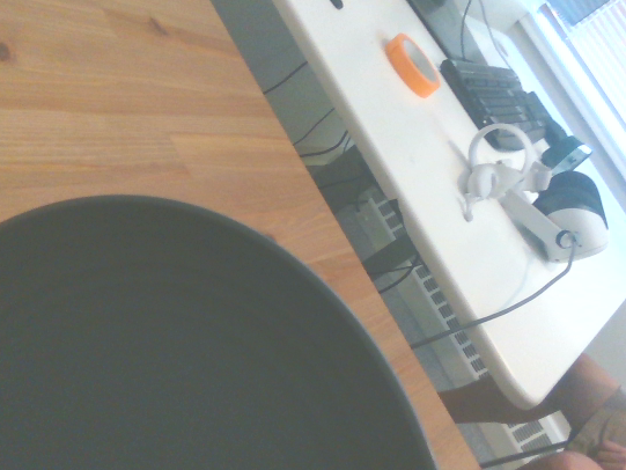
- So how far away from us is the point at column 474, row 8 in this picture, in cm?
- In camera coordinates, the point at column 474, row 8 has a depth of 194.8 cm.
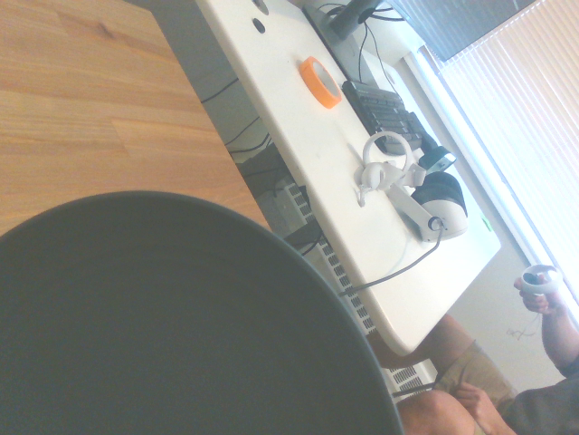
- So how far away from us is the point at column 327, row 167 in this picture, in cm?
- In camera coordinates, the point at column 327, row 167 has a depth of 90.9 cm.
